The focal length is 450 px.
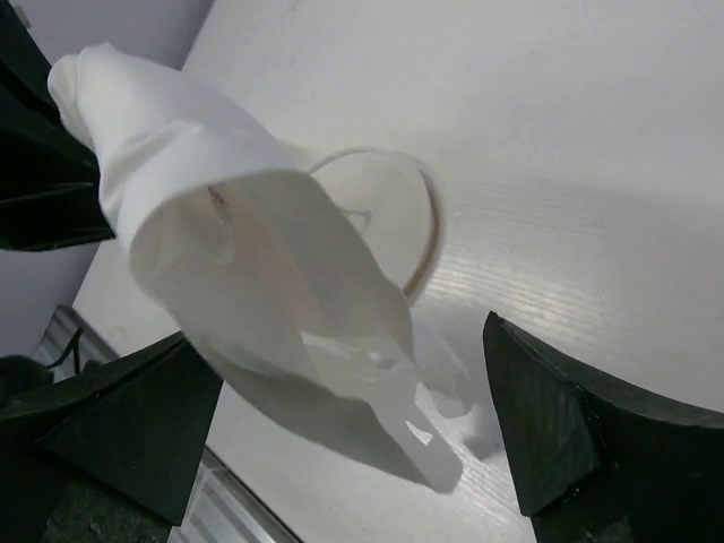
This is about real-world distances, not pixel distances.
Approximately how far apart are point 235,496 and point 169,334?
22.0 centimetres

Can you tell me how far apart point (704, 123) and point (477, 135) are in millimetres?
150

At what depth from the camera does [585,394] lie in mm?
82

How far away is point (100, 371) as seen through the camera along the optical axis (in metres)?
0.09

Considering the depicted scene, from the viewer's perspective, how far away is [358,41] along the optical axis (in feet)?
1.60

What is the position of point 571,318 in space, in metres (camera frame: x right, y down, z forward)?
(0.127, 0.031, 0.280)

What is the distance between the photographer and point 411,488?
0.31 m

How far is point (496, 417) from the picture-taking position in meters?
0.29

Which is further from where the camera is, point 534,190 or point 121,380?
point 534,190

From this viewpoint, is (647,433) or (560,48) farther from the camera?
(560,48)

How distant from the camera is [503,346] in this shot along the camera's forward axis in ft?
0.41

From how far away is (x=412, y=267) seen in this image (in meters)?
0.35

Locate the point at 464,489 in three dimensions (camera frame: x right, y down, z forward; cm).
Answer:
(6.0, 14.2, 28.6)

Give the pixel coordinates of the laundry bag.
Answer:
(255, 272)

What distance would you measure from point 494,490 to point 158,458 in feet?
0.77

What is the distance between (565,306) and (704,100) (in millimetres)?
153

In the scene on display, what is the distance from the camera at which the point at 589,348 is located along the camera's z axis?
0.881 feet

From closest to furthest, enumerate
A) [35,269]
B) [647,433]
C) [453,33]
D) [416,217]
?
[647,433], [416,217], [453,33], [35,269]
